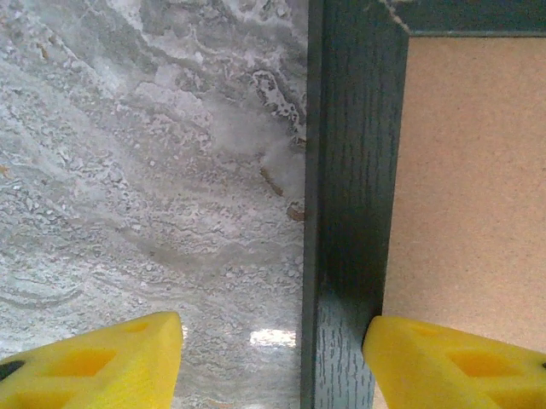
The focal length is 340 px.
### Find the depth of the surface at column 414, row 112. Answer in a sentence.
The depth is 95mm.

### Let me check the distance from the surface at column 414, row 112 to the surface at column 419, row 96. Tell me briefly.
Around 4mm.

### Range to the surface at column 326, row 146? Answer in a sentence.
The depth is 84mm.

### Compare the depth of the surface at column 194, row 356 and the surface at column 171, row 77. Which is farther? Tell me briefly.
Farther: the surface at column 194, row 356

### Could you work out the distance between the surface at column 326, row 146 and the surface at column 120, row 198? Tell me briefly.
~64mm

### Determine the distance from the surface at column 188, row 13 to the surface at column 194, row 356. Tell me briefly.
Around 111mm.

